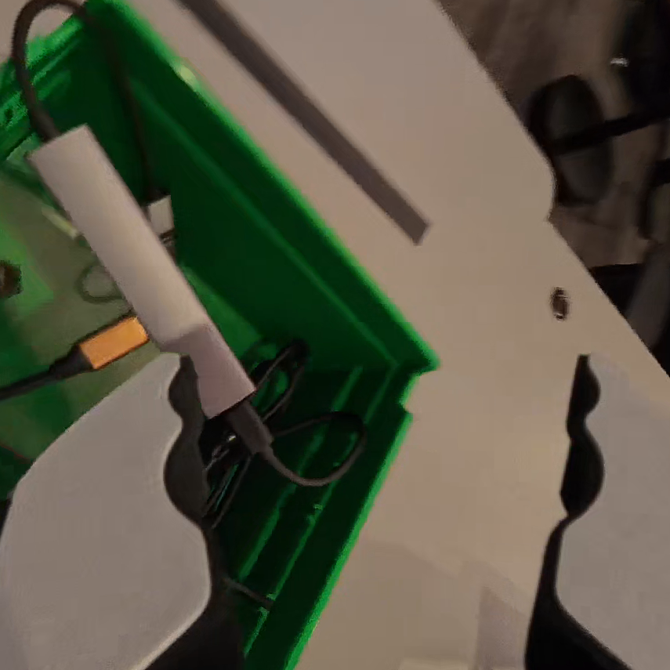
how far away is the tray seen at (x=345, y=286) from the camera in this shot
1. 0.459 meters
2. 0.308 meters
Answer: 2
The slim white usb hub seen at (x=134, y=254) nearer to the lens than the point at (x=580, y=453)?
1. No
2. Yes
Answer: 1
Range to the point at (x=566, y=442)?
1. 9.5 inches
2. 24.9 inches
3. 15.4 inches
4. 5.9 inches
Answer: 2
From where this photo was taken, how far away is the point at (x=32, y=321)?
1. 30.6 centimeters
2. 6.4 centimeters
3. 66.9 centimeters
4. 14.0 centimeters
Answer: 1
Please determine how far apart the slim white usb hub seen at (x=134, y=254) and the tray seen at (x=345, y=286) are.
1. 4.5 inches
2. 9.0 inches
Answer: 1
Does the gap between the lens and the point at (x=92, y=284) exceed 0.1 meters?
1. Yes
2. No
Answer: 1
